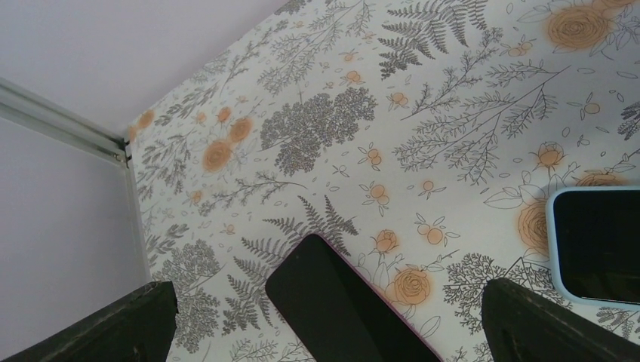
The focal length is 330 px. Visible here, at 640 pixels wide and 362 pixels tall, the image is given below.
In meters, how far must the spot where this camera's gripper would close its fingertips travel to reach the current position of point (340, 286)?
0.18

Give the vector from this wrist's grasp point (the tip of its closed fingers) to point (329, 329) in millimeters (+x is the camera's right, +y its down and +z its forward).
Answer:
(5, 83, 161)

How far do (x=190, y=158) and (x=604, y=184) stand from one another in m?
0.40

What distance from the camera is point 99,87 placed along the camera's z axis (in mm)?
432

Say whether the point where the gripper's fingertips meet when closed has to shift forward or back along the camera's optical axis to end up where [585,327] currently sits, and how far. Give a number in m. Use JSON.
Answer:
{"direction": "back", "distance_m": 0.034}

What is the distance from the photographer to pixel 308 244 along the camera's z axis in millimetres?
287

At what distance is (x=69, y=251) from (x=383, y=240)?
0.34 metres

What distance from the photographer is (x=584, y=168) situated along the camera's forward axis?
0.23 meters

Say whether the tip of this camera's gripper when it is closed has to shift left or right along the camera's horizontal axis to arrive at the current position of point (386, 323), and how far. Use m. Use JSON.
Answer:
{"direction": "right", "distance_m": 0.047}

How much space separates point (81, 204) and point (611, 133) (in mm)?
537

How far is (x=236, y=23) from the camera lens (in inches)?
17.21

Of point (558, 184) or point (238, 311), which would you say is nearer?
point (558, 184)

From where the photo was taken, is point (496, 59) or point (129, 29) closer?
point (496, 59)

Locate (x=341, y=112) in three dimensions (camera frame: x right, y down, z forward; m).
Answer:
(0.020, -0.068, 0.332)

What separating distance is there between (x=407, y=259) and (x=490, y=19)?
0.24m

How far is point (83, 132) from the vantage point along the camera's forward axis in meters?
0.45

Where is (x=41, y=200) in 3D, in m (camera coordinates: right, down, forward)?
(-0.311, 0.023, 0.359)

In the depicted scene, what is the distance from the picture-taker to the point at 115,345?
2.72 inches

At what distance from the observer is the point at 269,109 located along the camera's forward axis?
373 mm

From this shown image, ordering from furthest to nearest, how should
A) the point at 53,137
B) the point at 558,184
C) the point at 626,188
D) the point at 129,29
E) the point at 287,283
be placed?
the point at 53,137
the point at 129,29
the point at 287,283
the point at 558,184
the point at 626,188

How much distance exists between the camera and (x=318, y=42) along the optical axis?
38.0 cm

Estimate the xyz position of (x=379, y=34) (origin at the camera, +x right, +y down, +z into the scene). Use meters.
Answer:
(0.062, -0.156, 0.348)

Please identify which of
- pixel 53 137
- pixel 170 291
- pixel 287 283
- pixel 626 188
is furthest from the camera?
pixel 53 137

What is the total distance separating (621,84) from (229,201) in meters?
0.35

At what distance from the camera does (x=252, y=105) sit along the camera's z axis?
0.39 meters

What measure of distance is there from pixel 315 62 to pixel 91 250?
0.34m

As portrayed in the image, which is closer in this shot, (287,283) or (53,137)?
(287,283)
